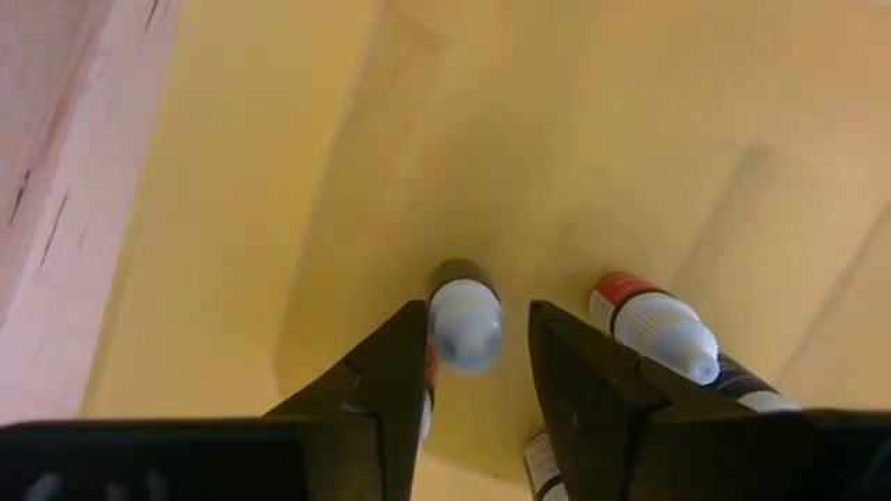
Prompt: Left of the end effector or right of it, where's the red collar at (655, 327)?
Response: right

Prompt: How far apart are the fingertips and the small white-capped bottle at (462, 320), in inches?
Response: 0.5

